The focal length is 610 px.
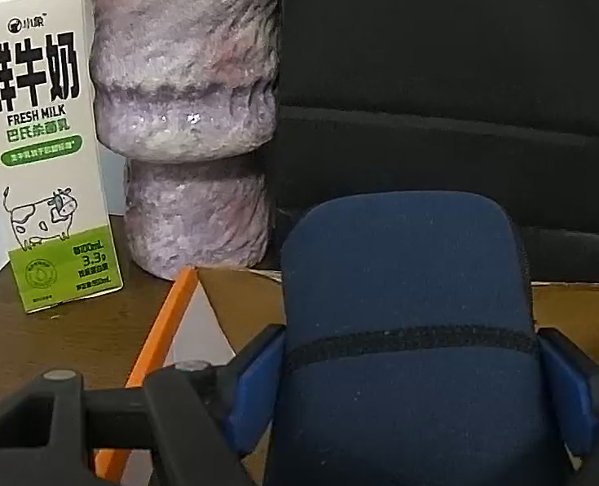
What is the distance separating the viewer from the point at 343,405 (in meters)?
0.13

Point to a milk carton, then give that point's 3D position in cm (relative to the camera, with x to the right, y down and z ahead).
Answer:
[38,127], at (-15.6, -6.3, 33.0)

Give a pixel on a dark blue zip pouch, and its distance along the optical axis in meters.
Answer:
(405, 297), 0.143 meters

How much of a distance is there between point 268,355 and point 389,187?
23.8 cm

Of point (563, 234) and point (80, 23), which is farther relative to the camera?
point (563, 234)

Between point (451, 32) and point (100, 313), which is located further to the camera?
point (100, 313)

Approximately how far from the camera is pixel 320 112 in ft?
1.13

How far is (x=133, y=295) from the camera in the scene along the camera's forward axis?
401 mm

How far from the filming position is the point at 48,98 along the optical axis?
0.33 meters

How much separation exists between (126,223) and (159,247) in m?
0.04

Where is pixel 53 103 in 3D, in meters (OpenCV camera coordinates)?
(-0.146, -0.077, 0.329)

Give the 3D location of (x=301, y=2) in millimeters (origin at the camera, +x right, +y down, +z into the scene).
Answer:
(-2, -132, 318)

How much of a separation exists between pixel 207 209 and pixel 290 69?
0.352 feet

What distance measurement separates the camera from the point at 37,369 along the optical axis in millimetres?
332

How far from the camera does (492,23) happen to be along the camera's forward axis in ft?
0.99

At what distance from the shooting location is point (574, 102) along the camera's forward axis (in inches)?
12.17

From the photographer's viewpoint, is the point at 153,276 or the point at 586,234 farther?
the point at 153,276

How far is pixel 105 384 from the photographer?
1.065 ft

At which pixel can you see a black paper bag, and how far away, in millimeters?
(507,29), 301 millimeters

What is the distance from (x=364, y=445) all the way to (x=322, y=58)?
0.26 metres
